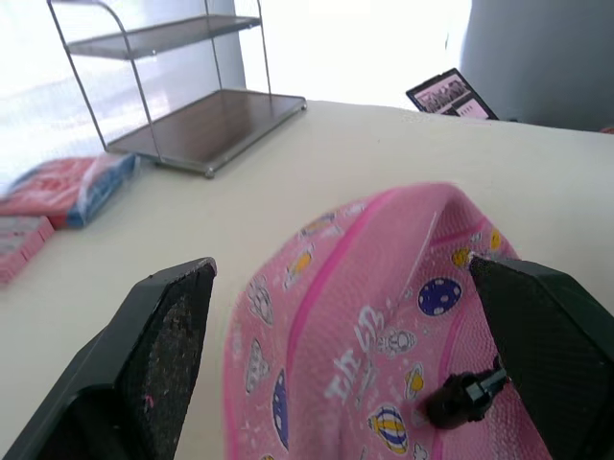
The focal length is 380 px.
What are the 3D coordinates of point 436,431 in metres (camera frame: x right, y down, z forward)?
(0.056, 0.090, 0.167)

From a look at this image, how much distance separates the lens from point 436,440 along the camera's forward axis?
16.5 cm

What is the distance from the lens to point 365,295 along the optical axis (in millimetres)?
112

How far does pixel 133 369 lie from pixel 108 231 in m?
0.382

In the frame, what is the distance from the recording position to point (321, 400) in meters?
0.092

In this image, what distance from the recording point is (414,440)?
0.159 metres

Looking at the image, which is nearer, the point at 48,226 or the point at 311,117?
the point at 48,226

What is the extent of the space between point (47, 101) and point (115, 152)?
0.158m

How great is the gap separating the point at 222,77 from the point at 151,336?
83.8cm

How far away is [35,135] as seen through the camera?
0.563 m

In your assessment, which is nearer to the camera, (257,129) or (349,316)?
(349,316)

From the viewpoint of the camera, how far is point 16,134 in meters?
0.540

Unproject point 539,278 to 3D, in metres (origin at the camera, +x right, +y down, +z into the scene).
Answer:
(0.046, 0.010, 0.076)

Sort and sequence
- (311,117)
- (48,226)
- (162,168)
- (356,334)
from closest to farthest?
1. (356,334)
2. (48,226)
3. (162,168)
4. (311,117)

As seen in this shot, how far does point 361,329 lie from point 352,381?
1.4cm

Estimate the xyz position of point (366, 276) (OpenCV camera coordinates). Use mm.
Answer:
(18, 15, 118)

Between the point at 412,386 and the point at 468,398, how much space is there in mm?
24

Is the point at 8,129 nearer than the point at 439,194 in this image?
No

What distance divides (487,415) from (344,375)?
116 millimetres

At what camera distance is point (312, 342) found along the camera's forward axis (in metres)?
0.099

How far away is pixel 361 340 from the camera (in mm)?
103

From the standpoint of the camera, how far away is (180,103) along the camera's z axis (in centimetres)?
70.2

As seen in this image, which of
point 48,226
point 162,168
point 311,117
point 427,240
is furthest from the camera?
point 311,117
